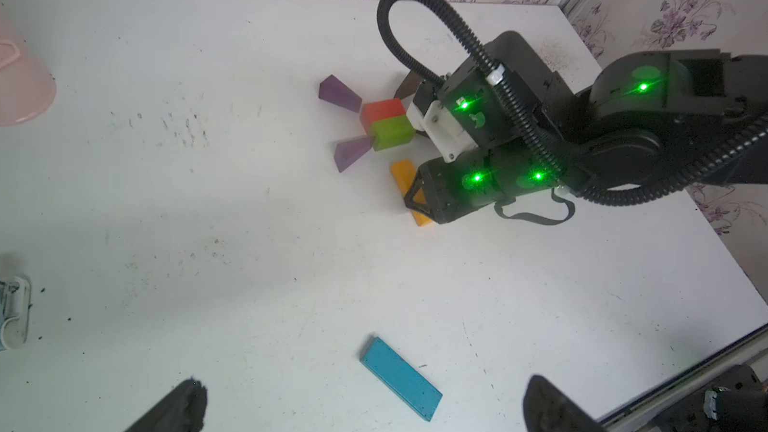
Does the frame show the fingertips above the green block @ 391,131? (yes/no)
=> No.
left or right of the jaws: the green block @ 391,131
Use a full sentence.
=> From the hand's current position, the green block @ 391,131 is to the right.
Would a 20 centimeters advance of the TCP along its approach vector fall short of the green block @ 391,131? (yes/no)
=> yes
